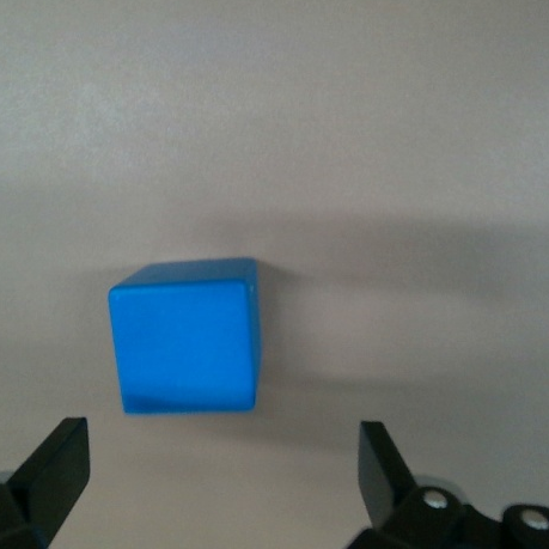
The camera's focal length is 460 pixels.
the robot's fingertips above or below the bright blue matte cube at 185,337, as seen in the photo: Below.
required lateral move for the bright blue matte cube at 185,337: Left.
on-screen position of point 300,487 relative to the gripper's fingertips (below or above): Below.
